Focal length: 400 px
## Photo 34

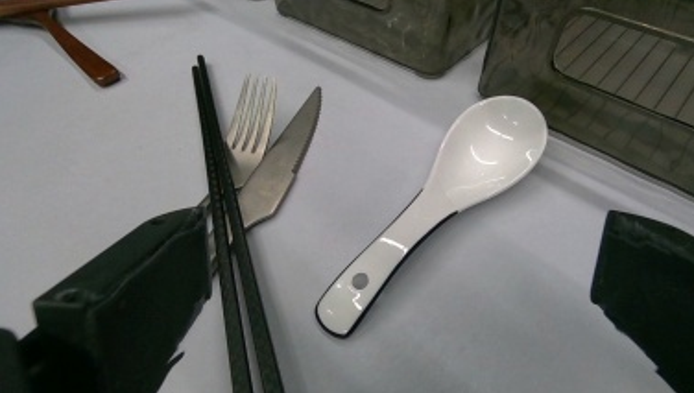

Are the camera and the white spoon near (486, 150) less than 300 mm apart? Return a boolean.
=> True
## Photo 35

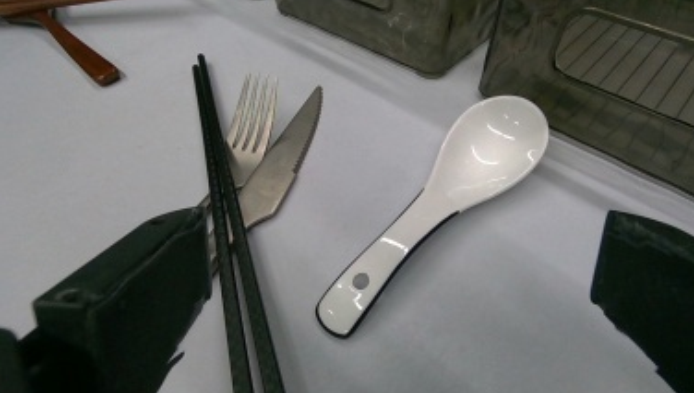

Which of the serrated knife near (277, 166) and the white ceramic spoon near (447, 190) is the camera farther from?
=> The serrated knife.
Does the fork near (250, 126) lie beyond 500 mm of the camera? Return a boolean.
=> False
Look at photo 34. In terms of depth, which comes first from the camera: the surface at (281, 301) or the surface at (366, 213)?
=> The surface at (281, 301).
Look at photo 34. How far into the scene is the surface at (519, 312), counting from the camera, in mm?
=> Approximately 144 mm.
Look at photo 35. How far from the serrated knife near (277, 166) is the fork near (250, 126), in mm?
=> Approximately 28 mm.
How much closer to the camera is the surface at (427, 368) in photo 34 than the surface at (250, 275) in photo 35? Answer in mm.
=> 21 mm.
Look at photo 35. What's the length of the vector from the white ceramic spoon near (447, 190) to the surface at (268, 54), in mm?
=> Approximately 164 mm.
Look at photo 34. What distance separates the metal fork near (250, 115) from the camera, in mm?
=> Approximately 206 mm.
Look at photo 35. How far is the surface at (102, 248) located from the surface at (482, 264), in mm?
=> Approximately 159 mm.
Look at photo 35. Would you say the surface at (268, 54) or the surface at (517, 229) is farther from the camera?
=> The surface at (268, 54).
